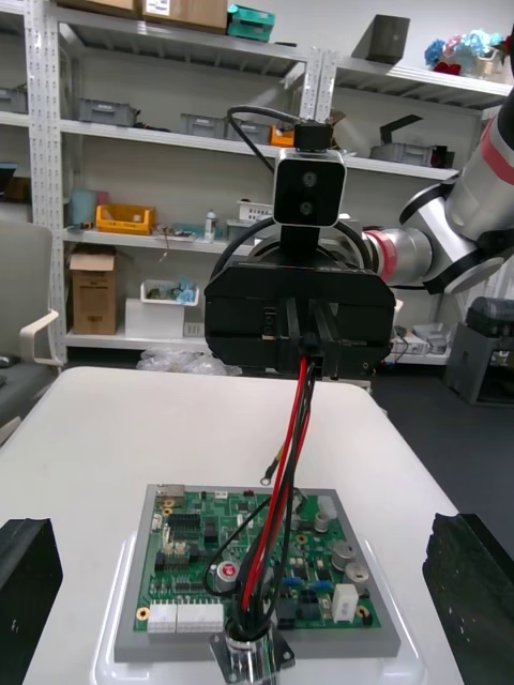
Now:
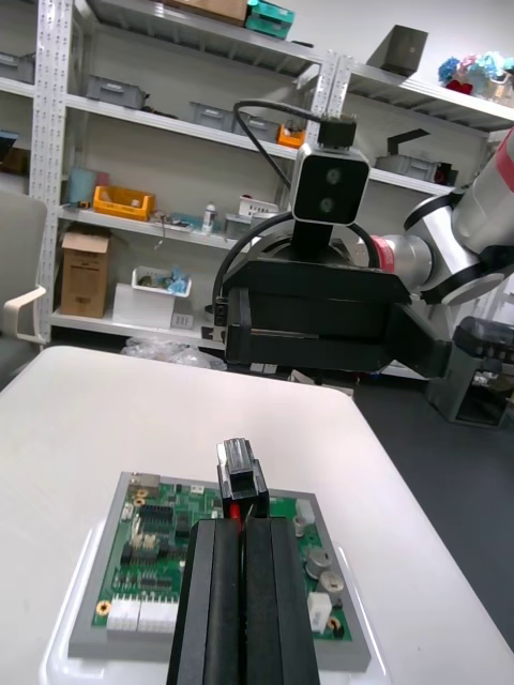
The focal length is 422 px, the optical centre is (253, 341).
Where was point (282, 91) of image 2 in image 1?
[270, 92]
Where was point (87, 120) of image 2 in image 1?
[82, 142]
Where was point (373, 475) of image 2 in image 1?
[394, 466]
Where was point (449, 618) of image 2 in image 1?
hidden
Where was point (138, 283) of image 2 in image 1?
[147, 296]
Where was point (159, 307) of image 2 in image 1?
[169, 318]
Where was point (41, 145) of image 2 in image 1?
[40, 171]
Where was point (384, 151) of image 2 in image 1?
[378, 140]
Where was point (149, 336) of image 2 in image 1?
[163, 348]
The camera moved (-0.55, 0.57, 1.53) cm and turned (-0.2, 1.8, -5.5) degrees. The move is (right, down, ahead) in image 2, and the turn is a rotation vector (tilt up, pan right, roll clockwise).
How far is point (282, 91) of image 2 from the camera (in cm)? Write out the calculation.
Same point in image 1: (270, 92)
Lens distortion: small
Corrected for the turn = (270, 92) rotated by (0.2, -1.8, 5.5) degrees = (281, 93)
Disparity in y = 93 - 91 = 2 px, too small to triangulate
Depth ~ 274.2 cm
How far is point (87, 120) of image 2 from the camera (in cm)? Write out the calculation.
Same point in image 1: (82, 142)
Lens distortion: small
Corrected for the turn = (82, 142) rotated by (0.2, -1.8, 5.5) degrees = (86, 121)
Disparity in x = 86 - 87 = -1 px, too small to triangulate
Depth ~ 265.1 cm
